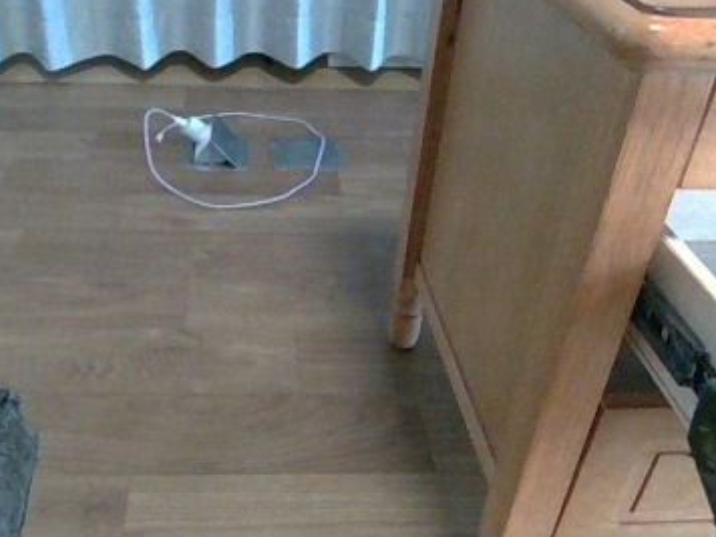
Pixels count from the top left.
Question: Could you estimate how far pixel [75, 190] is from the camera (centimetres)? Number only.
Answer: 118.7

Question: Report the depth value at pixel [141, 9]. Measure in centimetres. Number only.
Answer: 146.6

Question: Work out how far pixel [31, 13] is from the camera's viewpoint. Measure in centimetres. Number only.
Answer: 144.9

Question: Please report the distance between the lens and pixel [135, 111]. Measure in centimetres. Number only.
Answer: 143.7

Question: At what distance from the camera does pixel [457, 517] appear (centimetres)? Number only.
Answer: 76.6

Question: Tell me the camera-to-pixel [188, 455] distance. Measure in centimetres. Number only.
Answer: 79.2

